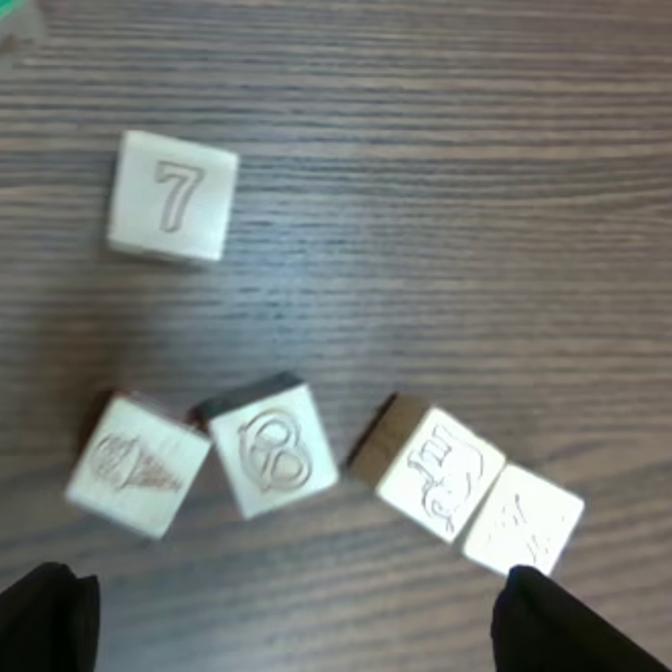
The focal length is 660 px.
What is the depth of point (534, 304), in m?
0.225
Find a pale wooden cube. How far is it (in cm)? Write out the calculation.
Pixel: (176, 180)
Edges: (163, 257), (182, 140)
Span in the image = sqrt((182 - 163)^2 + (257 - 140)^2) = 119 px
Real span: about 3.1 cm
Distance from the camera = focal length * real span / span in the image = 660 * 3.1 / 119 = 17.2 cm
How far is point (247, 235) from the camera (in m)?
0.208
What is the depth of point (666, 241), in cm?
23.1
